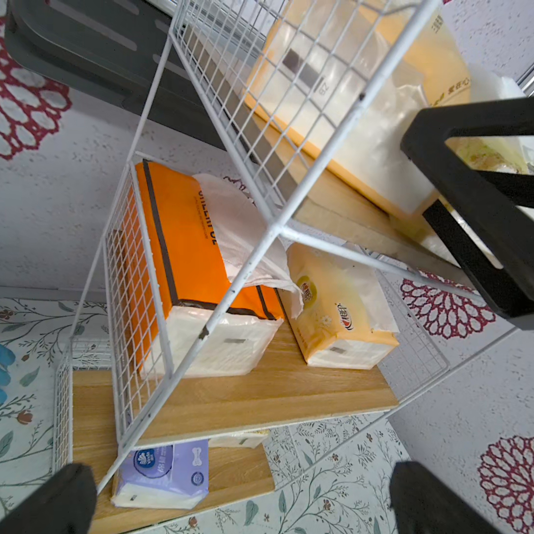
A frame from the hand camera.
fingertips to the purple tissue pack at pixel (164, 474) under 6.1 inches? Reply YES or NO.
NO.
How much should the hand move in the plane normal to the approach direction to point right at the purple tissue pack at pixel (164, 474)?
Left by 3.8 inches, then down by 9.7 inches.
